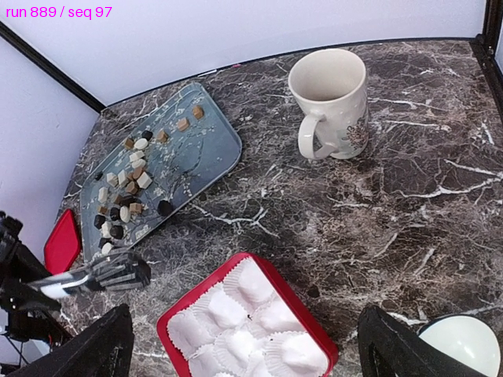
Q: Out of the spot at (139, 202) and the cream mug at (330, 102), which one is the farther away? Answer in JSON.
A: {"answer": "spot at (139, 202)"}
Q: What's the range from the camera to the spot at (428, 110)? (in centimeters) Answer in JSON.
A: {"answer_cm": 33.9}
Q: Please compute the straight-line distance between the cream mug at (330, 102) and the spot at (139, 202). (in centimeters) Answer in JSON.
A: {"answer_cm": 42.7}
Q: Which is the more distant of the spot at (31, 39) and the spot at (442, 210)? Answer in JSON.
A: {"answer": "spot at (31, 39)"}
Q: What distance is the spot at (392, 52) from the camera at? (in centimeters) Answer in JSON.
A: {"answer_cm": 41.1}
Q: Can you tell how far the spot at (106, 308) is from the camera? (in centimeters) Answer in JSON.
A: {"answer_cm": 46.9}
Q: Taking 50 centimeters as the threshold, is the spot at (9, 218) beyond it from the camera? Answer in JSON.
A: {"answer": false}
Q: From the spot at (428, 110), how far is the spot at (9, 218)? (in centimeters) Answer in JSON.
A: {"answer_cm": 55.8}
